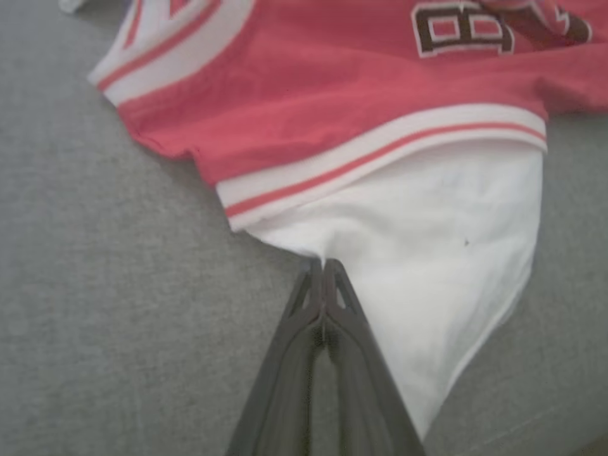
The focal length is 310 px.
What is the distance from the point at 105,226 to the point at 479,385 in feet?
0.466

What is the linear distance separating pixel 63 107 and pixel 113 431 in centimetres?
11.8

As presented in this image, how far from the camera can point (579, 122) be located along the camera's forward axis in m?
0.176

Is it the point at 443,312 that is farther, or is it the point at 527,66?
the point at 527,66

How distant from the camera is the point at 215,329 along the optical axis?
0.323ft

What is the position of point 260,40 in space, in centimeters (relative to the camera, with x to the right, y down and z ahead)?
(-1.8, -7.6, 12.4)

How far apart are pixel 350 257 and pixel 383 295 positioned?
0.016 metres

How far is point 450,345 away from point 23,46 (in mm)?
215

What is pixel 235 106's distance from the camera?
121mm

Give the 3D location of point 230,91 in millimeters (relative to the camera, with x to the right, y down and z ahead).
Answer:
(-29, -53, 121)

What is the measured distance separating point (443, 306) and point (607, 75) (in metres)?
0.176

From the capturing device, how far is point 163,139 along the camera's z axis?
0.372 ft

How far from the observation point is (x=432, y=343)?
0.299 feet

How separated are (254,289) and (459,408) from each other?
0.272 feet

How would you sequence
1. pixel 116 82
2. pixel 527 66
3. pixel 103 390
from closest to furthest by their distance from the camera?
pixel 103 390
pixel 116 82
pixel 527 66

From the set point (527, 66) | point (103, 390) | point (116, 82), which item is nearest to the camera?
point (103, 390)

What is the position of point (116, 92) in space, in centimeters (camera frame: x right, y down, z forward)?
(-6.9, -5.0, 11.4)

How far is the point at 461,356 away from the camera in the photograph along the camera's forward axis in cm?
9.6

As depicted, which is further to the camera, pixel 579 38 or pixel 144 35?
pixel 579 38

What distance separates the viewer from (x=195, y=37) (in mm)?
114

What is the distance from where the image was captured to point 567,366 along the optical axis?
119 millimetres

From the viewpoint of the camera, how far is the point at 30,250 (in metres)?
0.097

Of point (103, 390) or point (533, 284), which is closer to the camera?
point (103, 390)
